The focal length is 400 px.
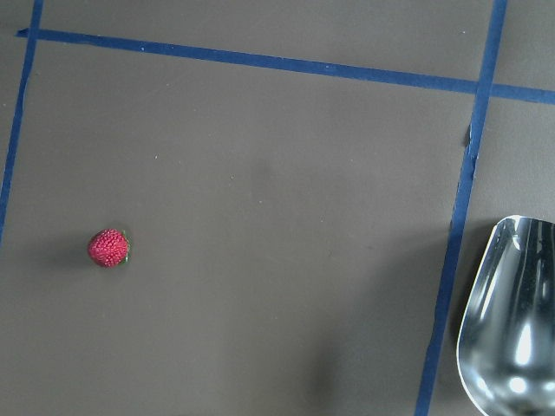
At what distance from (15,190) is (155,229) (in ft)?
0.48

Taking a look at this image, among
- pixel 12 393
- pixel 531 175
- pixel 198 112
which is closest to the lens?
pixel 531 175

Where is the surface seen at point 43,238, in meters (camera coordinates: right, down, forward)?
(-0.218, 0.030, 0.371)

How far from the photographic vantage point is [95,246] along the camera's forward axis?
0.33m

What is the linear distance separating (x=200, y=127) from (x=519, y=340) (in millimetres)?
298

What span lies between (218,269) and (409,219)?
164 millimetres

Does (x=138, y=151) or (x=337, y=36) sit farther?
(x=138, y=151)

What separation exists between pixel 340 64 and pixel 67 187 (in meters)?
0.27

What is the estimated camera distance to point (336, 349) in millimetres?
328

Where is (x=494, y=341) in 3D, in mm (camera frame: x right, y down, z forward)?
(156, 98, 290)

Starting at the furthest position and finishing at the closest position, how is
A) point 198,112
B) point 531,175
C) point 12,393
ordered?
point 12,393 → point 198,112 → point 531,175

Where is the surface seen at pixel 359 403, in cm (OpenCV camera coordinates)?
(6.5, 16.0, 32.5)

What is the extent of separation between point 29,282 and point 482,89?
1.401 feet

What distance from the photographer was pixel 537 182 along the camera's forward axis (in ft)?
1.00

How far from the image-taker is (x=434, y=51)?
0.32 m

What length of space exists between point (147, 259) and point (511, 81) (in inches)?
13.02

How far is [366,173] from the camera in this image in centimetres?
32.4

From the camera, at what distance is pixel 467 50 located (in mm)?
312

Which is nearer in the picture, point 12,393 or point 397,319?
point 397,319

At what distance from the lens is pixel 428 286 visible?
316 millimetres

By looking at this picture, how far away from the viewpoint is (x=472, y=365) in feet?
0.94

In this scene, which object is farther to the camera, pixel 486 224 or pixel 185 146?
pixel 185 146

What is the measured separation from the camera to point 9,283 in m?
0.38
